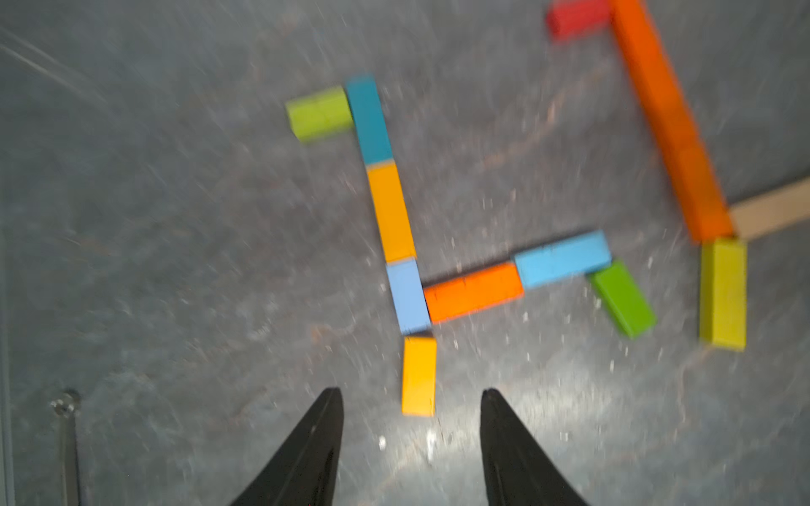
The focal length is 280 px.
- So how long's the orange body block near (473, 291)? Report lengths in metres. Return JSON.
- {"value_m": 0.089}
- From the camera, how far is the orange body block near (473, 291)? Report lengths in metres. Return JSON.
- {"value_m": 0.262}
- Distance, the green leg block near (622, 298) to the orange body block near (473, 291)? Report lengths in metres. Return JSON.
- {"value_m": 0.135}
- I'm curious how wide the amber leg block near (419, 375) is. Report lengths in metres. Return JSON.
- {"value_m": 0.030}
- Can you tell how far the light-blue block near (407, 296) is from the camera? Report lengths in metres. Return JSON.
- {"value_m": 0.262}
